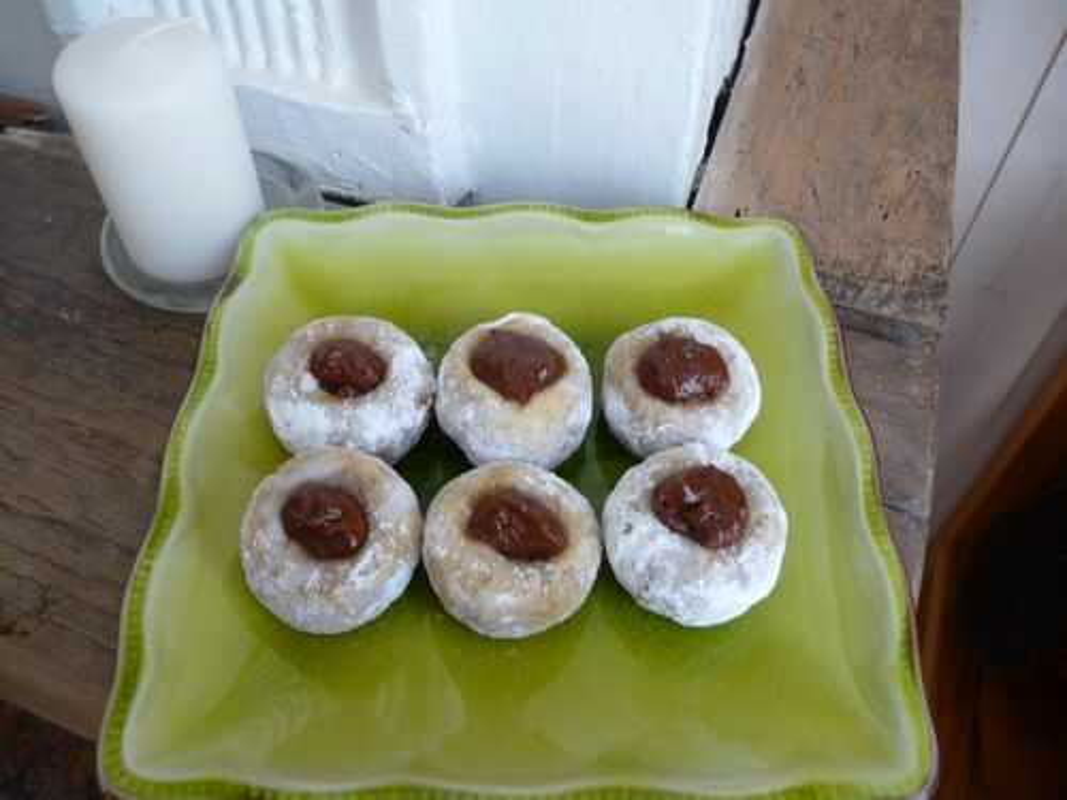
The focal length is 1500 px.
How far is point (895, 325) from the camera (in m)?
0.515
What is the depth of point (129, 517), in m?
0.464
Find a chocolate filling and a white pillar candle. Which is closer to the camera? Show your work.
Chocolate filling: at (517, 525), depth ≈ 42.1 cm
White pillar candle: at (163, 144), depth ≈ 47.1 cm
Comparison: 42.1 < 47.1
Answer: chocolate filling
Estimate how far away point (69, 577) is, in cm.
45.1
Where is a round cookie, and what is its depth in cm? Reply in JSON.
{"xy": [331, 540], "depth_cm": 41.8}
